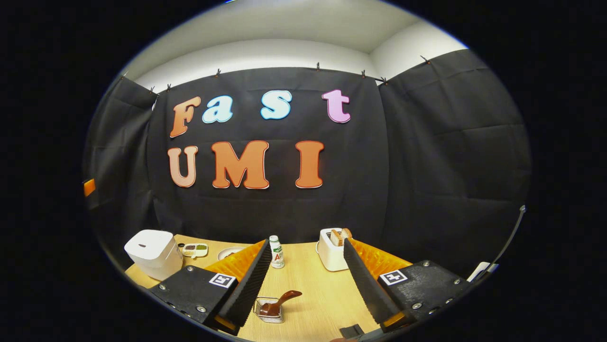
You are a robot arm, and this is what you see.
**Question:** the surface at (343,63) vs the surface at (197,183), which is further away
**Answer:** surface at (343,63)

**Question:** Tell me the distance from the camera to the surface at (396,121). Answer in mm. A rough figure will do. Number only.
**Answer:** 879

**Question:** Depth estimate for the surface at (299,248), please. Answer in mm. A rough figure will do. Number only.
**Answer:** 734

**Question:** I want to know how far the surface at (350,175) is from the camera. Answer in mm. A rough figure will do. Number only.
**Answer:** 963

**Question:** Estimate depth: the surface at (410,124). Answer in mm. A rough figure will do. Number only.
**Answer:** 764

